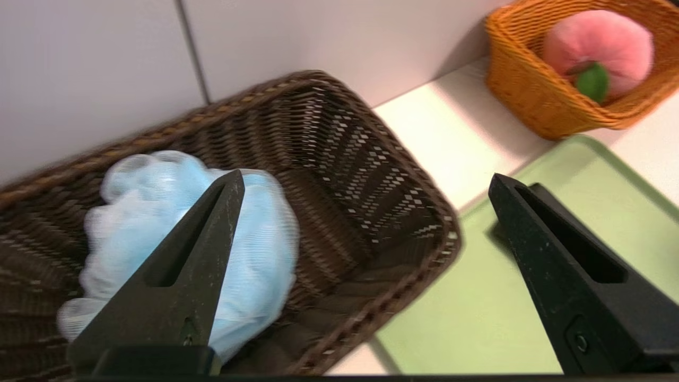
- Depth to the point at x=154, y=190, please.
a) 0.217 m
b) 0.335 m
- a
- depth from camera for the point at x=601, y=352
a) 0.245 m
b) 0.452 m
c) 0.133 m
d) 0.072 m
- d
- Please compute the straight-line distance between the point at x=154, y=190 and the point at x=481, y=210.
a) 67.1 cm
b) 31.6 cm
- b
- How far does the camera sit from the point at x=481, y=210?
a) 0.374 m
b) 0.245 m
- a
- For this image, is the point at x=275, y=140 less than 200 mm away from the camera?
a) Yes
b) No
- b
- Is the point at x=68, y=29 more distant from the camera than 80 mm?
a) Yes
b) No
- a
